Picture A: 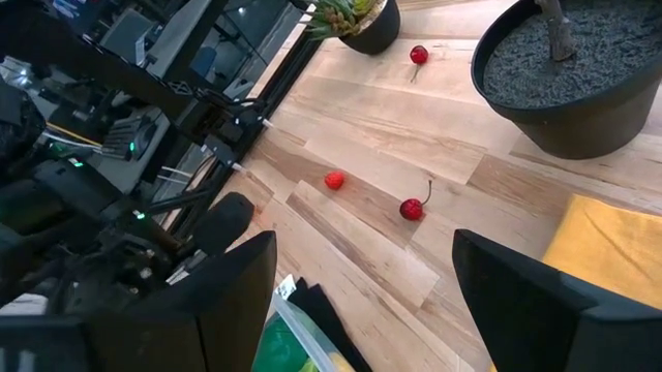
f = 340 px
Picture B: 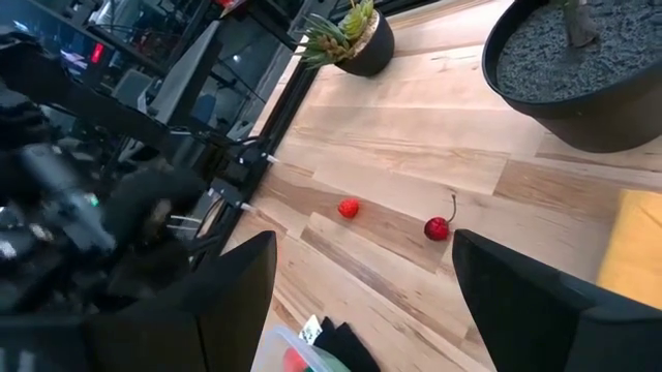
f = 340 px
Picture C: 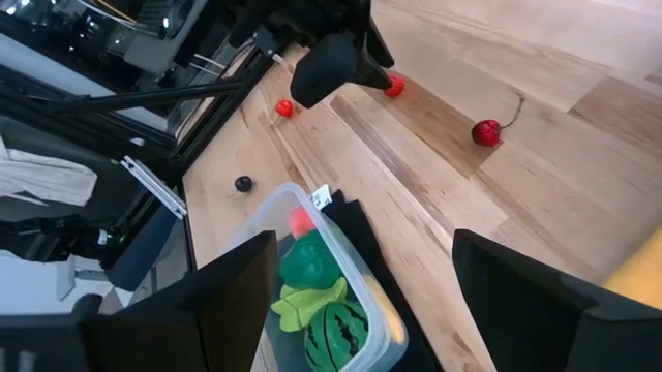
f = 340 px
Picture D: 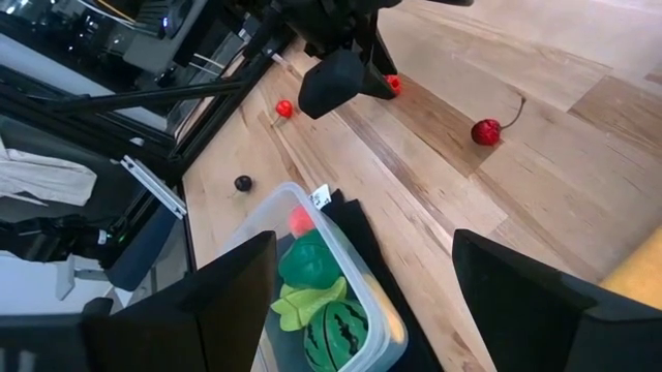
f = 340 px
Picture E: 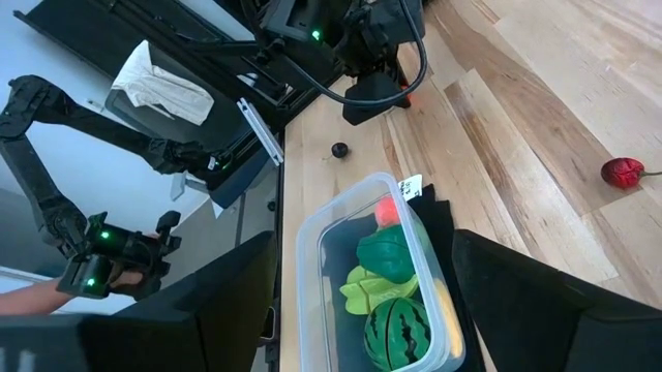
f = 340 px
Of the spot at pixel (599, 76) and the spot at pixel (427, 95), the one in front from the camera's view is the spot at pixel (599, 76).
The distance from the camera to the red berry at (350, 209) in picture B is 41.4 centimeters.
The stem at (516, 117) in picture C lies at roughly 28.0 centimeters from the camera.
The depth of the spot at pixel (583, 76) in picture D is 25.9 centimeters.
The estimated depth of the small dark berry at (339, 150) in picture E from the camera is 49.9 centimeters.
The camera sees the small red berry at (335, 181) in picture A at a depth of 43.8 centimeters.
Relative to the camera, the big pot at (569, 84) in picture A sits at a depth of 22.0 centimeters.
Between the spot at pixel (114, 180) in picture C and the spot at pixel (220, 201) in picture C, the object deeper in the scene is the spot at pixel (114, 180) in picture C.
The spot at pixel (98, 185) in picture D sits 153.1 centimeters from the camera.
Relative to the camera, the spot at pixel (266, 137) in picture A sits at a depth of 64.7 centimeters.
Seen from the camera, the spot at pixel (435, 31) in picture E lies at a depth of 49.1 centimeters.
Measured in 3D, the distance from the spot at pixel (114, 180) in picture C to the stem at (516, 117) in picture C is 175.3 centimeters.
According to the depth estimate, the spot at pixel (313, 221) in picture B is 48.0 centimeters from the camera.
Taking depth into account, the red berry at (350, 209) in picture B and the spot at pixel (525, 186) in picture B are 19.7 centimeters apart.
